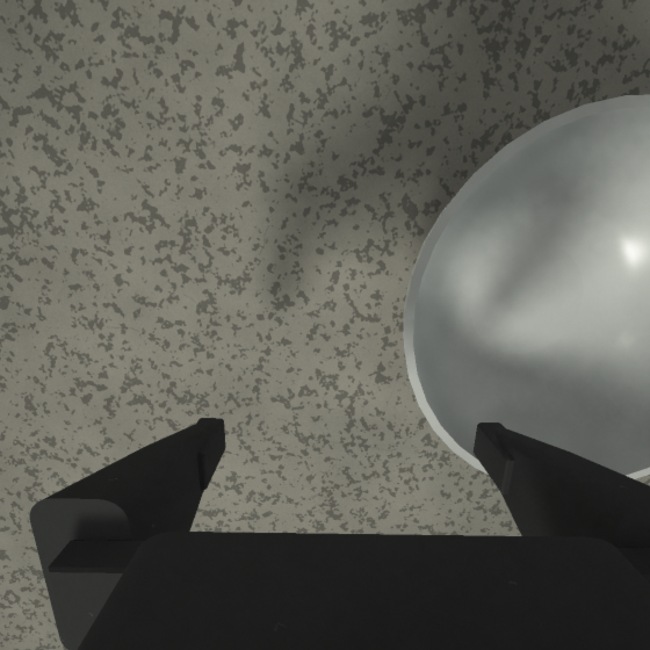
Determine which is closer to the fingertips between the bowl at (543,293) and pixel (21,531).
The bowl at (543,293) is the nearer one.
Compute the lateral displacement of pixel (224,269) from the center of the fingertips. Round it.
5 cm to the left, roughly.
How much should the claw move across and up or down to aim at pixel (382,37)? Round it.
Translate 1 cm to the right and 14 cm up.
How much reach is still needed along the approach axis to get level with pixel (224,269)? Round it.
5 cm.
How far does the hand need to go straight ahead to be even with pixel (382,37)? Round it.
About 5 cm, forward only.
